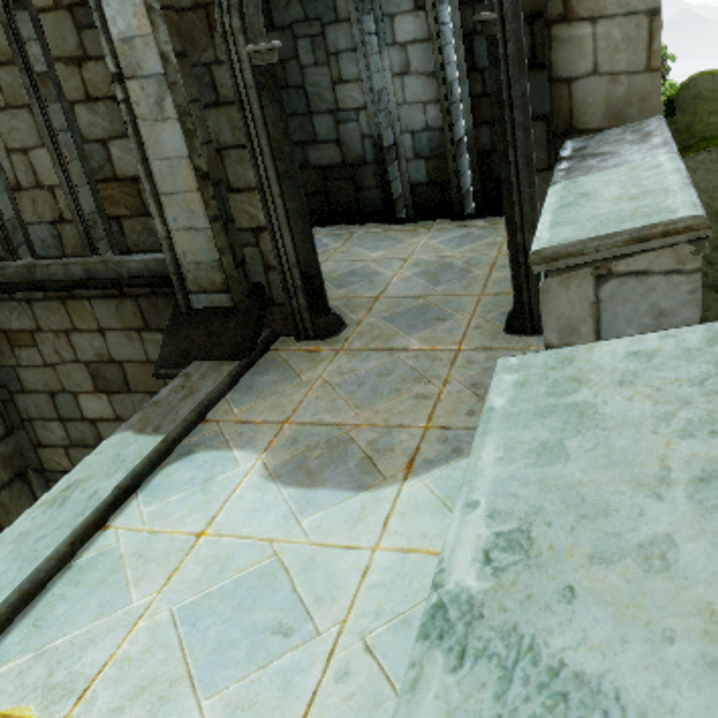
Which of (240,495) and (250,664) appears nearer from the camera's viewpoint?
(250,664)

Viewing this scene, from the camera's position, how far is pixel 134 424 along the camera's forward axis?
517cm

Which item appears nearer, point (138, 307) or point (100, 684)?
point (100, 684)

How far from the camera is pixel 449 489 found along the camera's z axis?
12.8 ft

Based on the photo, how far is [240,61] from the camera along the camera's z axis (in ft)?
16.2

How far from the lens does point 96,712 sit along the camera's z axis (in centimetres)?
323

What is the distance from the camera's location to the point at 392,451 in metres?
4.35

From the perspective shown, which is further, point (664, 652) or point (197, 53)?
point (197, 53)

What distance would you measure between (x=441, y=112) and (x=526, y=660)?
303 inches

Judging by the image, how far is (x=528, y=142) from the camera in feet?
14.5

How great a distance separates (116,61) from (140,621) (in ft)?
13.1

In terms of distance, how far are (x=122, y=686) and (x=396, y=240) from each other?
581 centimetres

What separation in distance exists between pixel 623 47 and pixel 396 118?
15.2 feet

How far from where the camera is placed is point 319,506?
405 cm

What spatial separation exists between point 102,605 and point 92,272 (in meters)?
3.77

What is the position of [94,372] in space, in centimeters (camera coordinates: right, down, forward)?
(-274, 7, 753)

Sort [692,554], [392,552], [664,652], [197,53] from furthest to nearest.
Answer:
[197,53]
[392,552]
[692,554]
[664,652]

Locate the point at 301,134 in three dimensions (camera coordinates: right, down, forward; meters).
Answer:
(-0.74, -3.03, 8.60)

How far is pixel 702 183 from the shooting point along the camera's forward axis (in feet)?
20.6

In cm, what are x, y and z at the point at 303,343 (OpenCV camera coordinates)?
(-46, -17, 601)

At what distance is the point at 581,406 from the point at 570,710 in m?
0.70

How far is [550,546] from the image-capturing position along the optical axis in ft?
3.76

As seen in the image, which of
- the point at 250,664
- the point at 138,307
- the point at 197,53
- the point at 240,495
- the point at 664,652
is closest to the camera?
the point at 664,652
